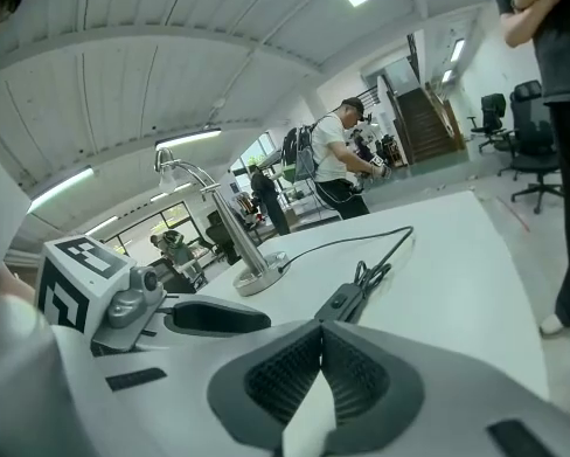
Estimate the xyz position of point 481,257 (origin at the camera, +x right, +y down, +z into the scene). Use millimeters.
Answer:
(222, 32, 123)

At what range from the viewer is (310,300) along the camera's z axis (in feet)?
0.820

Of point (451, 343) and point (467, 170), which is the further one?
point (467, 170)

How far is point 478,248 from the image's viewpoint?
136 mm

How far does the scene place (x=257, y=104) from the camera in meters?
3.178

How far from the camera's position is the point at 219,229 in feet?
7.368

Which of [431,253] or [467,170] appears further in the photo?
[467,170]

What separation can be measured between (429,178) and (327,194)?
253.5cm

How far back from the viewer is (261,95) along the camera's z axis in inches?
113.55

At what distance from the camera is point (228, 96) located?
2.549 metres

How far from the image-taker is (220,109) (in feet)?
9.256

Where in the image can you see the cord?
(365, 276)

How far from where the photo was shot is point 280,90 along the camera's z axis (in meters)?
2.943

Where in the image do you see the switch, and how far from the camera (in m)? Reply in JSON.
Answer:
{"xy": [341, 303], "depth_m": 0.159}

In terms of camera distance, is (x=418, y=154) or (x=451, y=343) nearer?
(x=451, y=343)

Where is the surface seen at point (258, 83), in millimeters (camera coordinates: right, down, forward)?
(-528, -2381, 2508)

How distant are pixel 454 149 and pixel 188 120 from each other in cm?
542.6

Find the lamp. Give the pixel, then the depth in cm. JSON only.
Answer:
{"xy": [251, 268], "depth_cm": 40.8}

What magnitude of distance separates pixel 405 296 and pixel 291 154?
49.18 inches

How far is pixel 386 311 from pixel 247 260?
31.7 cm
